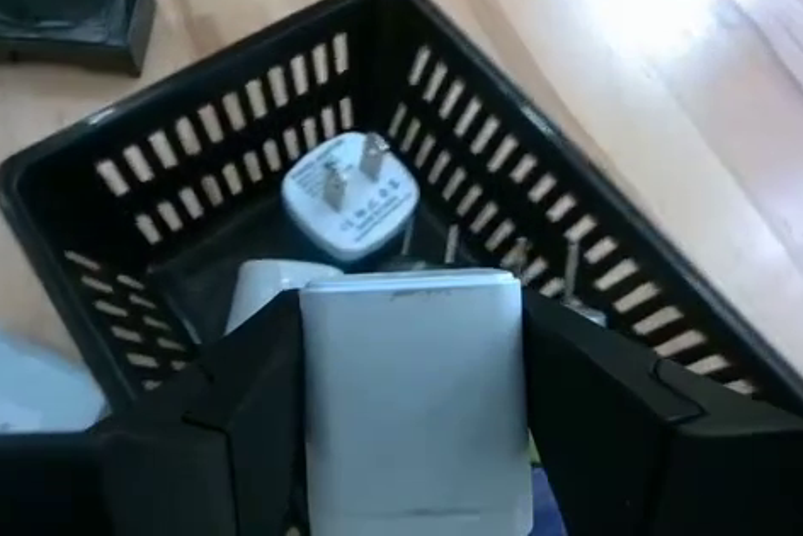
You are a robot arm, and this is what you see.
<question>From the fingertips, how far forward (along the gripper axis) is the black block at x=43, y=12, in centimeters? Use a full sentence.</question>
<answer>The gripper's remaining advance to be level with the black block at x=43, y=12 is 9.9 centimeters.</answer>
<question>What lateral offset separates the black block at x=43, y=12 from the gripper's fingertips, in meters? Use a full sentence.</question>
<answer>The side offset from the fingertips to the black block at x=43, y=12 works out to 0.119 meters to the left.</answer>
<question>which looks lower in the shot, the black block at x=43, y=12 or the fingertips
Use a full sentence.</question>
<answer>In the shot, the fingertips appear lower than the black block at x=43, y=12.</answer>
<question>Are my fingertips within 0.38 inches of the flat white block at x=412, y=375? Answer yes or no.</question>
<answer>no</answer>
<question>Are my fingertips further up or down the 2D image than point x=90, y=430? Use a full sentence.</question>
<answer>In the 2D image, the fingertips appear further up.</answer>
